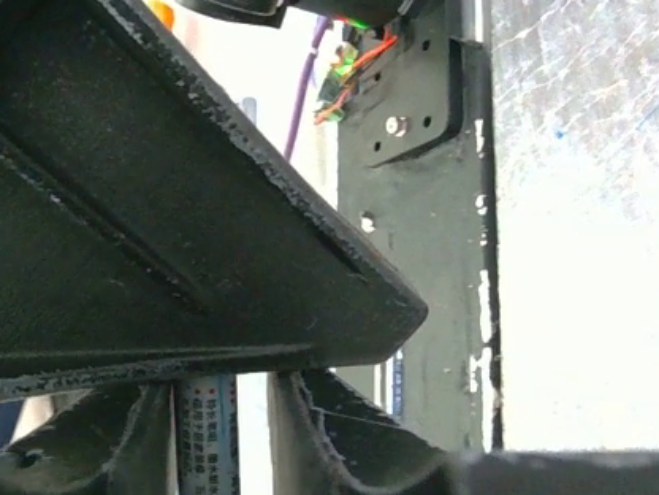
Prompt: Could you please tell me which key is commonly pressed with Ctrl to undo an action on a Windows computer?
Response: The Z key

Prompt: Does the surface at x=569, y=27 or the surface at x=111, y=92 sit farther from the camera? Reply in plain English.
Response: I'd go with the surface at x=569, y=27.

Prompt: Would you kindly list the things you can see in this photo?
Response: There are black gripper parts, a pale barrel with printed characters, a dark plate with holes and a screw, purple and orange wires, and a shiny pale surface.

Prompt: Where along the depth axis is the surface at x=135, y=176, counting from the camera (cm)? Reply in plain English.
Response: Somewhere near 9.2 cm.

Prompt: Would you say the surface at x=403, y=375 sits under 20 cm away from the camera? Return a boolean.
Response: False

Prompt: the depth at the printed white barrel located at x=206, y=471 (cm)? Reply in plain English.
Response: The printed white barrel located at x=206, y=471 sits about 11.2 cm away.

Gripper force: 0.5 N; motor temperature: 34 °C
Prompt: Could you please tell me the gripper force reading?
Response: The gripper force reading is 0.5 N.

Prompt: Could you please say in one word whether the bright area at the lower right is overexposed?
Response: Yes

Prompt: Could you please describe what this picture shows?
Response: It shows a close-up of black gripper parts around a pale printed barrel, beside a dark metal frame with some wires and a bright, shiny surface on the right.

